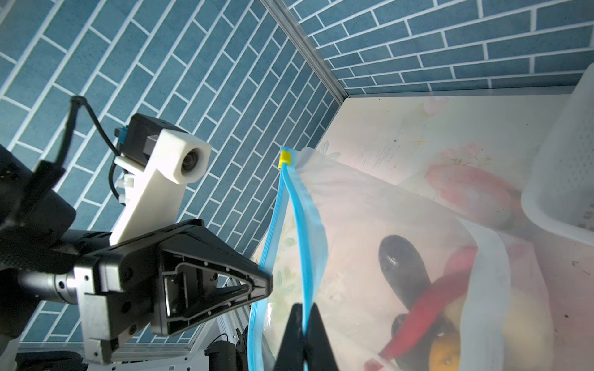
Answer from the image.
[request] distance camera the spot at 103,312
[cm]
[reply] 11.6
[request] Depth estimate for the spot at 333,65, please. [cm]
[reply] 67.4
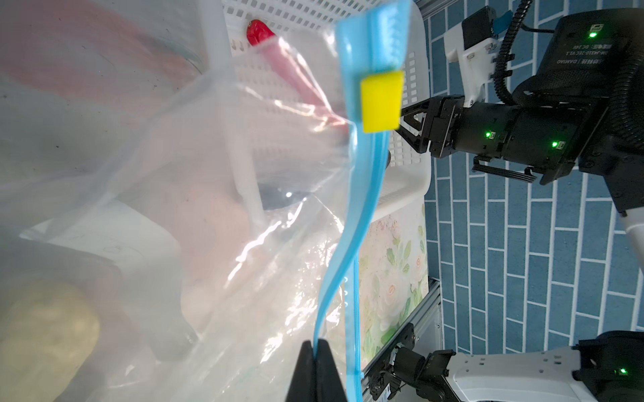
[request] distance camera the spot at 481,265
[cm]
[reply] 65.3
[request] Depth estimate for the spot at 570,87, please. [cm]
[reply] 19.7
